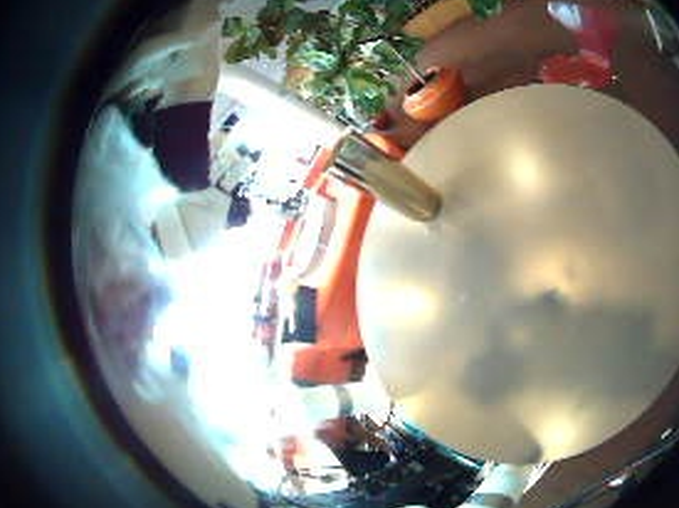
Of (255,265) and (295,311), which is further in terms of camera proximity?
(255,265)

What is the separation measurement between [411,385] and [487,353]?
198 mm

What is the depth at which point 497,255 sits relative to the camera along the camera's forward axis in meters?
0.248

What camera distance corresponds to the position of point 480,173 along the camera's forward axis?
1.003 ft

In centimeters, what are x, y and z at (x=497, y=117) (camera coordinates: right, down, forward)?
(37.3, -35.3, 26.9)

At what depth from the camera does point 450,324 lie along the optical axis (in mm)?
307

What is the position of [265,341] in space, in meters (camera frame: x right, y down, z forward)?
(-2.159, 2.387, 5.027)

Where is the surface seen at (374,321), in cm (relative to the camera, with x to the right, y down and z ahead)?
(8.9, 19.5, 51.6)

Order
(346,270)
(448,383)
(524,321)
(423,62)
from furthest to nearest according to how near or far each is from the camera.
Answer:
(423,62) → (346,270) → (448,383) → (524,321)

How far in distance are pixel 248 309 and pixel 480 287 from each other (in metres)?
5.884

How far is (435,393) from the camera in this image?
0.958 ft

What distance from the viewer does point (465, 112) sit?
371mm

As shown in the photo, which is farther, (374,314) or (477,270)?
(374,314)

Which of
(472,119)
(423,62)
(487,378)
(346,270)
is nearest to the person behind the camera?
(487,378)

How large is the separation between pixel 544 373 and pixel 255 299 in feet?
19.641

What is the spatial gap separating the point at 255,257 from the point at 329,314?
4.786 metres

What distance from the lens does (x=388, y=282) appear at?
50.2 cm

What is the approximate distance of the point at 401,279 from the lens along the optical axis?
46.1 centimetres

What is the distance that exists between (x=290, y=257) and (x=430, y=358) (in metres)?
3.443

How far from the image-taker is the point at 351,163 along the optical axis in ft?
1.028

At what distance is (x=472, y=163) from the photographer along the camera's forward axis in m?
0.328

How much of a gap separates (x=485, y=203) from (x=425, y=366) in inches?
14.60
